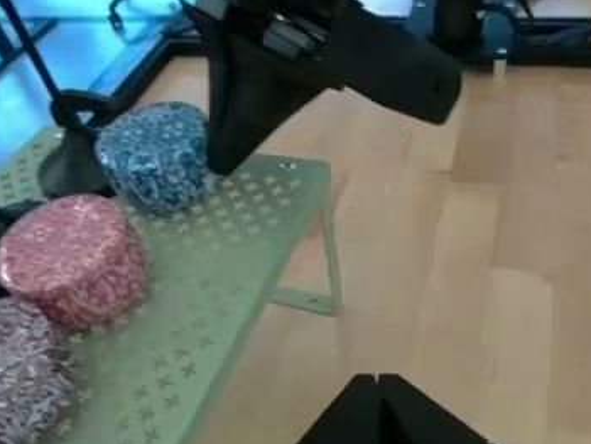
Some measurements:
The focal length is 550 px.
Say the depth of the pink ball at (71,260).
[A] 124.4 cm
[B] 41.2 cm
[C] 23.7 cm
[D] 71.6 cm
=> C
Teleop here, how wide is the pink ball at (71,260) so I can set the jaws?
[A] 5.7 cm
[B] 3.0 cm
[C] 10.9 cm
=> A
